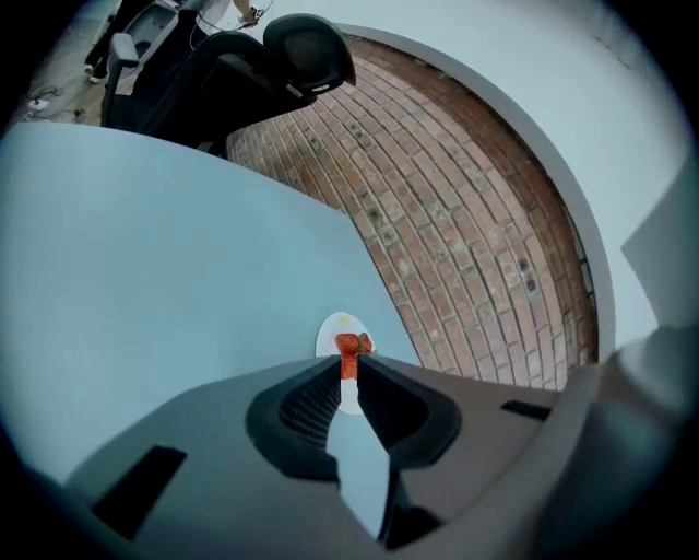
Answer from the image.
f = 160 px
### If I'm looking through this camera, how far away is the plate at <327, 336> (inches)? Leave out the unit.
8.4

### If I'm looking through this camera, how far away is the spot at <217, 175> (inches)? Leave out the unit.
6.9

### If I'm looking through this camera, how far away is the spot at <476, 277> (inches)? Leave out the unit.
17.0

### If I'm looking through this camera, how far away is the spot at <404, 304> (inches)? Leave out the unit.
21.0

